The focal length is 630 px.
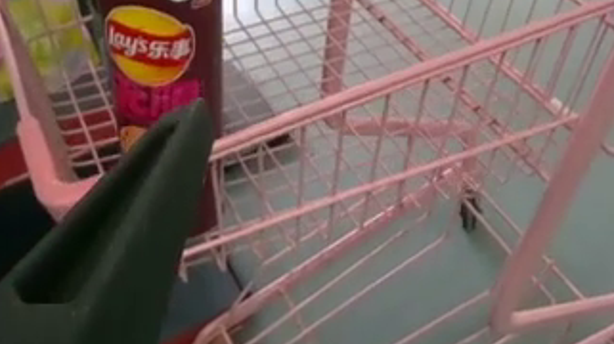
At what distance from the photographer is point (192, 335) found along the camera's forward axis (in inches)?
37.32

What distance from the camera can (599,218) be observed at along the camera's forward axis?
1.165 m

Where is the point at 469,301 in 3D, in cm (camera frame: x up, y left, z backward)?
(-21.8, -27.4, -103.5)

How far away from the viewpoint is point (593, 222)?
1.164m

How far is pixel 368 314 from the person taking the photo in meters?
1.027

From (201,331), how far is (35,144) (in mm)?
650

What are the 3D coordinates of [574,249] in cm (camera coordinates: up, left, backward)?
(-14.9, -50.7, -113.5)

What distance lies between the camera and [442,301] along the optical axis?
1.038 m

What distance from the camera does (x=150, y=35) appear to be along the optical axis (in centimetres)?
34.0

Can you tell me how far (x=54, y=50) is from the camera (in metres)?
0.706

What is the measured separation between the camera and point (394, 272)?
1.069 m

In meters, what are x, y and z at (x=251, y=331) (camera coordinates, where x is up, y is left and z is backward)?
(-0.249, 0.081, -1.012)

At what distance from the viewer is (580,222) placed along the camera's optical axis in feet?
3.822
